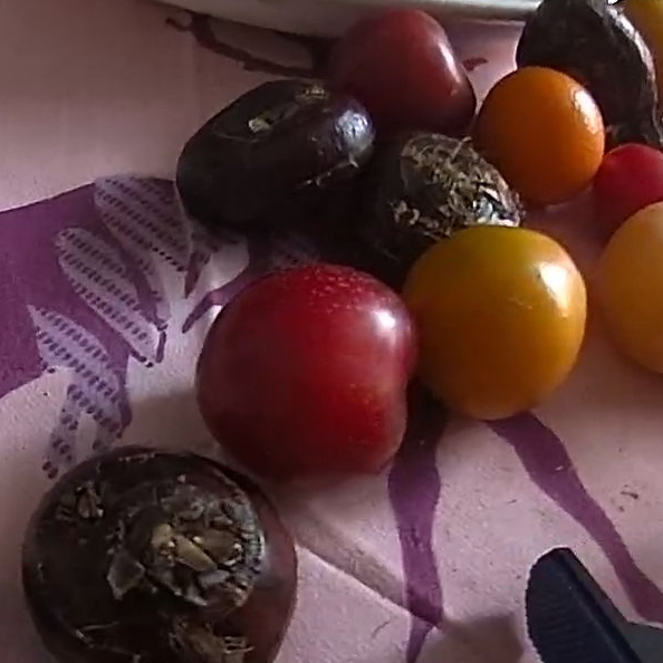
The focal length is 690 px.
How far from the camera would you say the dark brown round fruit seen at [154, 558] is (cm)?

Maybe 8.9 cm.

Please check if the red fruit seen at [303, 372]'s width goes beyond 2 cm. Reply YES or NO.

YES

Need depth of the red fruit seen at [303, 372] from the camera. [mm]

Depth: 101 mm.

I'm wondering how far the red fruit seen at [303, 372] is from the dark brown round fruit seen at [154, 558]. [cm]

roughly 3.5 cm

